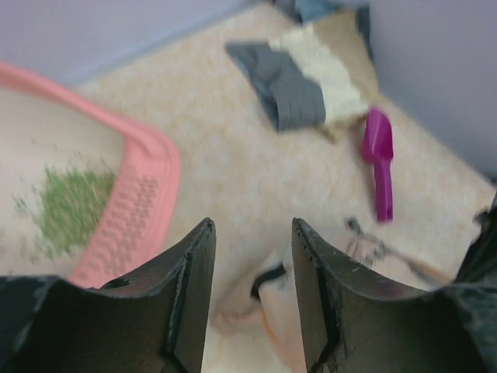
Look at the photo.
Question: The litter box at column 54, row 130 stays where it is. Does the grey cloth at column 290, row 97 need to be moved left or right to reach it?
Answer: left

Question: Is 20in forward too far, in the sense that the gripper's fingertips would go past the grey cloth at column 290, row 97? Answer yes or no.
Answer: yes

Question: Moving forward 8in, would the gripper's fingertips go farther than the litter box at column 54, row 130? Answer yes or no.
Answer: no

